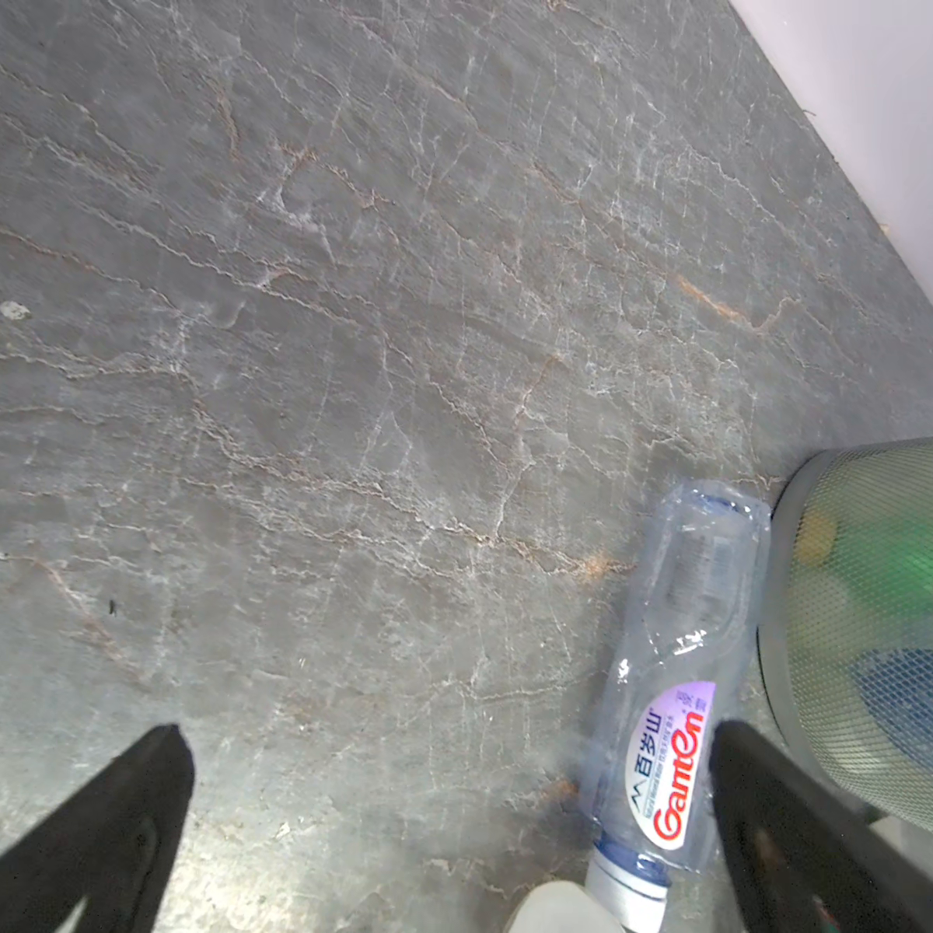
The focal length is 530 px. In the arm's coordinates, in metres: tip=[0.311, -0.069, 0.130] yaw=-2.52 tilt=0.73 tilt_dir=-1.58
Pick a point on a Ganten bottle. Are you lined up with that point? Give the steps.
Ganten bottle: pixel (678, 685)
Spot straight below the gripper: (285, 635)
Gap right in the image: about 0.155 m
Gap up in the image: about -0.025 m
Image right, in the arm's axes = (cos(yaw), sin(yaw)) = (cos(-2.52), sin(-2.52)) = (-0.813, -0.582)
Image up, in the arm's axes = (-sin(yaw), cos(yaw)) = (0.582, -0.813)
Move = gap right * image right + gap up * image up = 0.155 * (-0.813, -0.582) + (-0.025) * (0.582, -0.813) = (-0.141, -0.070) m
Target = tip + move = (0.311, -0.069) + (-0.141, -0.070) = (0.170, -0.139) m
Distance to move = sqrt((-0.141)^2 + (-0.070)^2) = 0.157 m
Lined up (within 0.02 m)? 0.157 >= 0.02, so no
